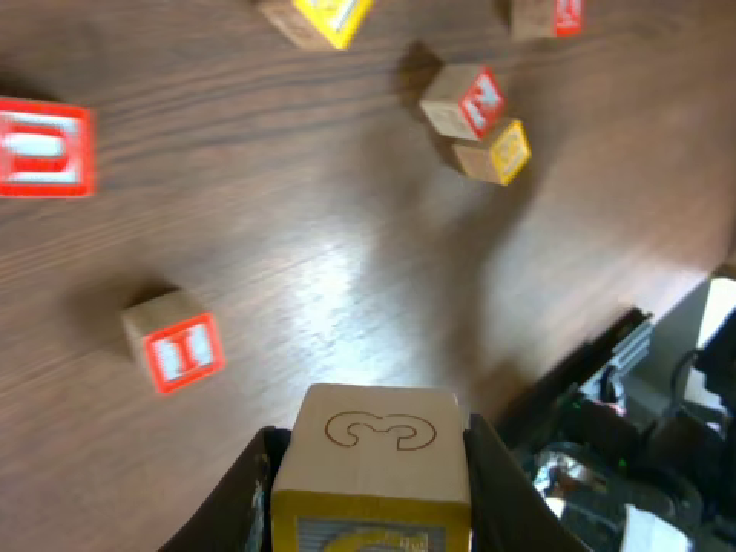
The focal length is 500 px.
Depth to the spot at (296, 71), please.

0.238 metres

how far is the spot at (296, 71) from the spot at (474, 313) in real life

0.236 metres

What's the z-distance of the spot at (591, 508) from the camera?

0.423 metres

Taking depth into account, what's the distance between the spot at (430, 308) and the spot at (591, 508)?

0.235 metres

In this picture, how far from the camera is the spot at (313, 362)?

0.305 metres

